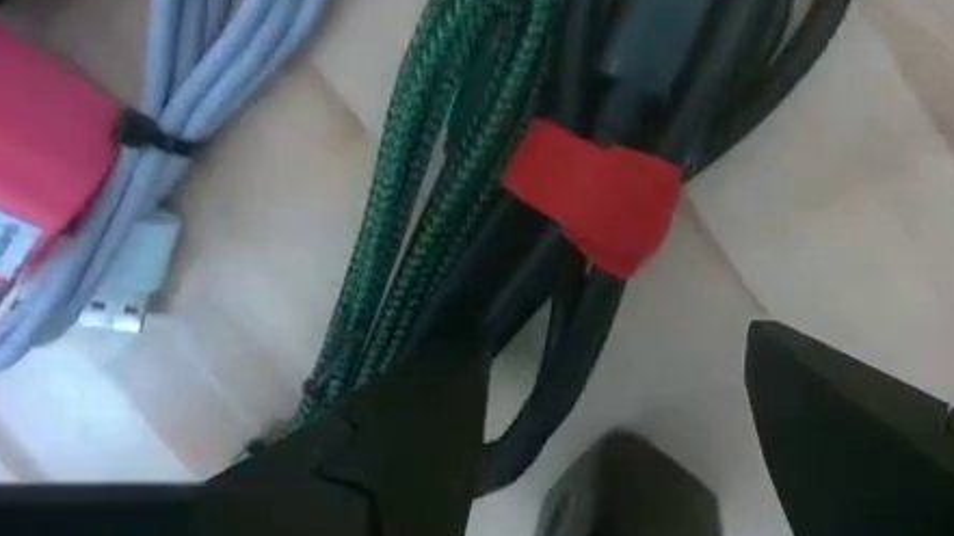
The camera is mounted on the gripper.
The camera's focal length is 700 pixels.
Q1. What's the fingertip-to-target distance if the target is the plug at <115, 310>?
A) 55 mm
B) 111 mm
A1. B

